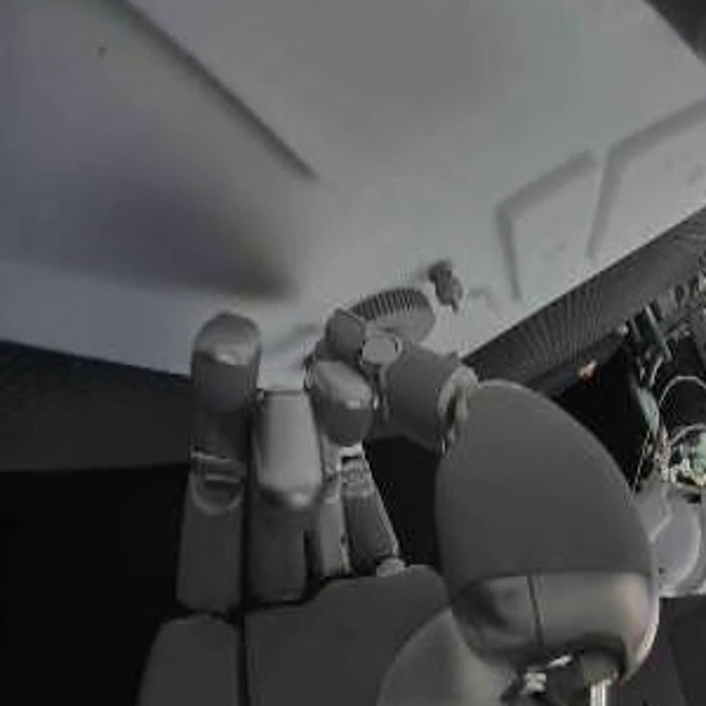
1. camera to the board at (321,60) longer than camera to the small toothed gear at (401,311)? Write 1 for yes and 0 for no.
0
